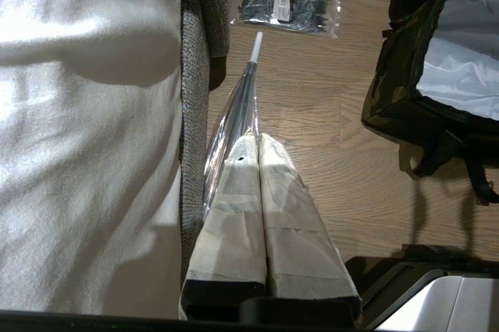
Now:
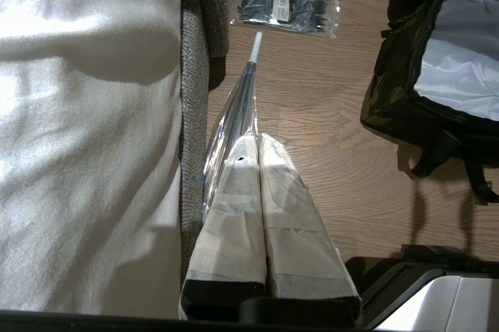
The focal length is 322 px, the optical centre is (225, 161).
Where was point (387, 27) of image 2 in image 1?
[389, 26]
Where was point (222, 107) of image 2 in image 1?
[222, 107]
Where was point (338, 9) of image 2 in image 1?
[338, 8]
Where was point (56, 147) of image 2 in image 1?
[54, 152]
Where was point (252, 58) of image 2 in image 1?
[253, 58]
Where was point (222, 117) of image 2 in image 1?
[223, 117]
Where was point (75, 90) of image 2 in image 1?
[74, 94]
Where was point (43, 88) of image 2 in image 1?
[41, 93]
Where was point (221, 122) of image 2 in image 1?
[221, 122]
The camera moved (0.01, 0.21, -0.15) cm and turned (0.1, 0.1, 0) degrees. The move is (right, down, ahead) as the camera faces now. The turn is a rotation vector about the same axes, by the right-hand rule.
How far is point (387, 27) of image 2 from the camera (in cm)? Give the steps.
Same point in image 1: (389, 26)
Lens distortion: small
Corrected for the turn = (389, 26) rotated by (-0.1, -0.1, 0) degrees = (388, 27)
Shift in x = 388 - 387 = 1 px, too small to triangulate
Depth by eye ~ 65.8 cm
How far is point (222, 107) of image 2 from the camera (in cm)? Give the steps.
Same point in image 1: (222, 107)
Lens distortion: small
Corrected for the turn = (222, 107) rotated by (-0.1, -0.1, 0) degrees = (221, 108)
Shift in x = 221 - 222 = -1 px, too small to triangulate
Depth by eye ~ 65.4 cm
